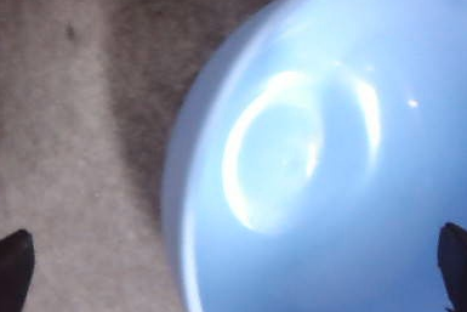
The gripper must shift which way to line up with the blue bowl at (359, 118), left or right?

Right.

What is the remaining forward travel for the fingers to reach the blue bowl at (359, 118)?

9.1 centimetres.

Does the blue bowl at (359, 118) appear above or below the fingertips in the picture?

Above.

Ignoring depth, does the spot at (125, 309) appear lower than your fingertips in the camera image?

Yes.

